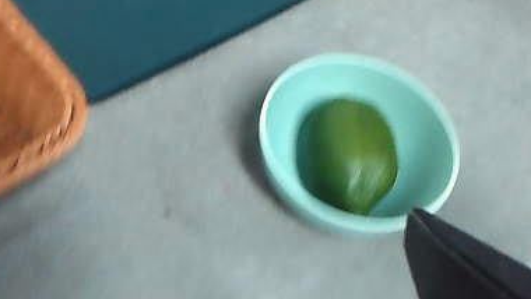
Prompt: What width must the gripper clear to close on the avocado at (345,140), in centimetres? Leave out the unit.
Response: 6.6

